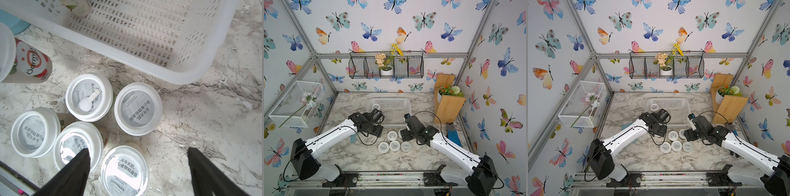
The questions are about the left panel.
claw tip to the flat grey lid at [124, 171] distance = 10.2cm
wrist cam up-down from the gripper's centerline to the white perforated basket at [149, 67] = 4.3cm up
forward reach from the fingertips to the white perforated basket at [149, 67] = 8.0cm
